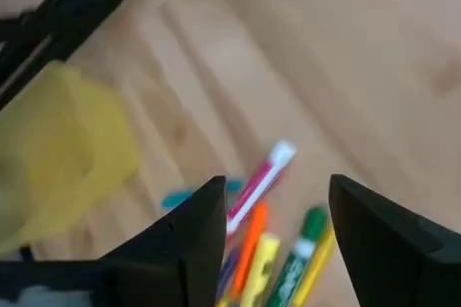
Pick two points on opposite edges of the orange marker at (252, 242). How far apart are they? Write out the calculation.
Physical size ≈ 8.8 cm
Edges: (236, 296), (264, 202)
Apparent size = √((264 - 236)² + (296 - 202)²) = 98 px
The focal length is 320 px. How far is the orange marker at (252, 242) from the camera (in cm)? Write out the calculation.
Depth = focal length × physical size / apparent size = 320 × 8.8 / 98 = 28.7 cm
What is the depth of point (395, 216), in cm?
7.7
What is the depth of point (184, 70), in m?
0.335
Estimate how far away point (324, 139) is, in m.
0.274
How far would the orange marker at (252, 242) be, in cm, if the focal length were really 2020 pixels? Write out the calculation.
Depth = focal length × physical size / apparent size = 2020 × 8.8 / 98 = 181.4 cm
